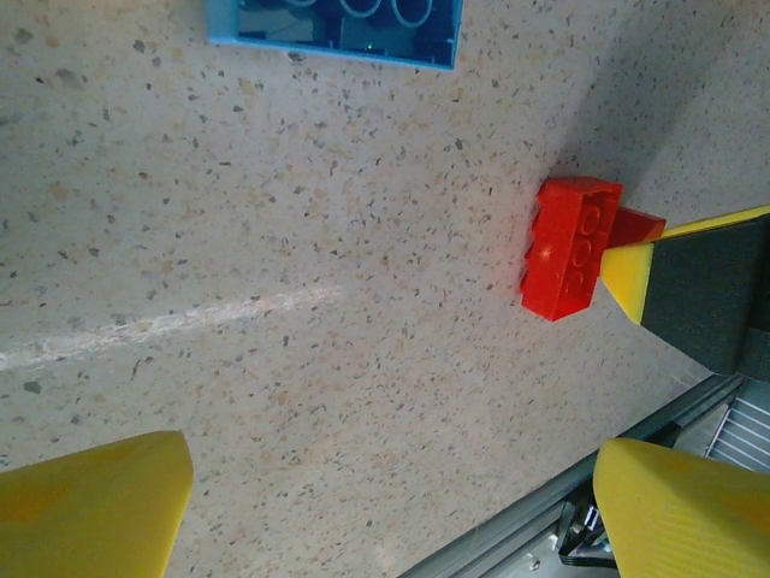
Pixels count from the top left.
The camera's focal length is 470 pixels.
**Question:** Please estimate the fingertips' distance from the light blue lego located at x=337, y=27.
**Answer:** roughly 103 mm

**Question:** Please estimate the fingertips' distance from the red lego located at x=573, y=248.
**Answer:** roughly 151 mm

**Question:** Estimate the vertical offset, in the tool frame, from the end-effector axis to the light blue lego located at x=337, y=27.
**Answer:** 78 mm up

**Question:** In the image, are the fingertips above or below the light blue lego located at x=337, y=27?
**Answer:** below

